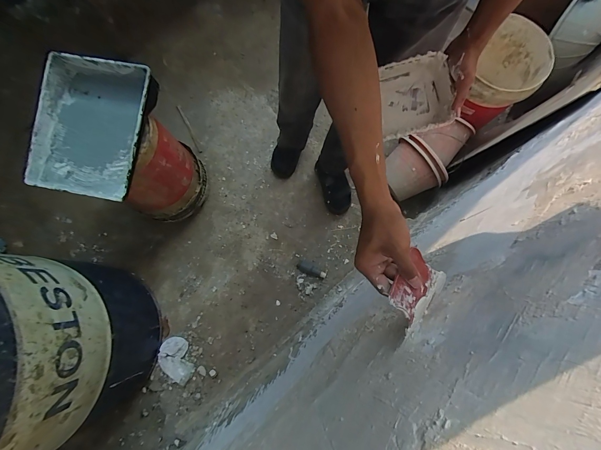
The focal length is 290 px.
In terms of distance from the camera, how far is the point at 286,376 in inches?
28.69

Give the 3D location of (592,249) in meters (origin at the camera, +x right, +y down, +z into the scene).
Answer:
(0.266, 0.022, 0.266)

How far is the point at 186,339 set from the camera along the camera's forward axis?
3.836ft

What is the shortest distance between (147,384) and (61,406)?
0.497m

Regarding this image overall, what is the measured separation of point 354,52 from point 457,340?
13.59 inches

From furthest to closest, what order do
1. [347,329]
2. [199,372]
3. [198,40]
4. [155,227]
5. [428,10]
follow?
[198,40]
[155,227]
[199,372]
[347,329]
[428,10]

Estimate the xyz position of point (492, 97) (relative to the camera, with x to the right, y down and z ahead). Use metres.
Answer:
(0.649, -0.431, 0.985)

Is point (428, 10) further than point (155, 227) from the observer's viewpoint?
No

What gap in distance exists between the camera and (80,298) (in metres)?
0.800

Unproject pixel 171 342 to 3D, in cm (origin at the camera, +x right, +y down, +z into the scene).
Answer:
(-51.0, 46.6, 115.6)

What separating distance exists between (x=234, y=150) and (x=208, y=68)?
508 millimetres

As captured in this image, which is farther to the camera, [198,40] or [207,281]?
[198,40]

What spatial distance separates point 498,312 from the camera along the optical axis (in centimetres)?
29.5

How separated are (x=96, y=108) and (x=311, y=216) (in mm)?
828

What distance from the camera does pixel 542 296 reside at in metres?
0.264

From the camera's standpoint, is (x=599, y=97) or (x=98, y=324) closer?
(x=599, y=97)

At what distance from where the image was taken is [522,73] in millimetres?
1166

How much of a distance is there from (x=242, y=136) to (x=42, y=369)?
107.0 centimetres

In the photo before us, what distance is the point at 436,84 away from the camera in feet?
1.730

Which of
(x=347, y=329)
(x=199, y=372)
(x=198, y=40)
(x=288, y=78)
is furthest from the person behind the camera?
(x=198, y=40)

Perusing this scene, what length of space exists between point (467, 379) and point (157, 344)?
46.71 inches

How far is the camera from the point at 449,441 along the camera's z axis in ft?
0.690

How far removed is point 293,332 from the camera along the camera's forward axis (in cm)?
107.8
